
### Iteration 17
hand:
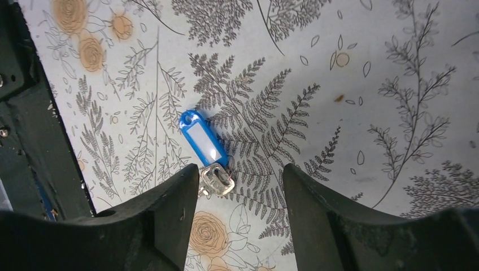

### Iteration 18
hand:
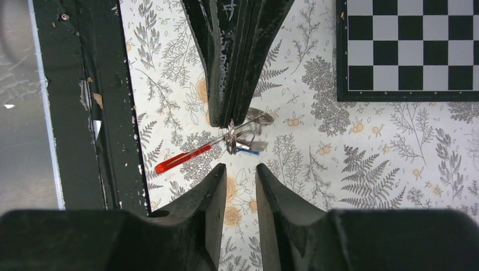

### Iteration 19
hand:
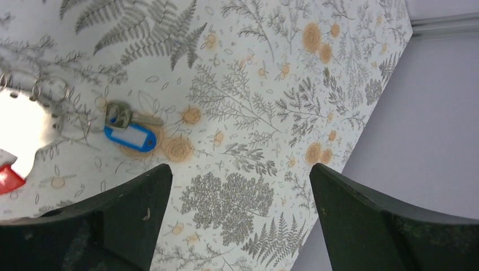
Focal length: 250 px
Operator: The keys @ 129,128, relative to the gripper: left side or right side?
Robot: left
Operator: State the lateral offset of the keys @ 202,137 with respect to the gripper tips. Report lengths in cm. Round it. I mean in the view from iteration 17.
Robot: left: 3
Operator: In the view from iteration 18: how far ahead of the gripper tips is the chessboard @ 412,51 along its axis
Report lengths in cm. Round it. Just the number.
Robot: 23
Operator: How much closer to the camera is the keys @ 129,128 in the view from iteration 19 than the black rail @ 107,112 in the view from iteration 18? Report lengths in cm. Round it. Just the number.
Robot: 13
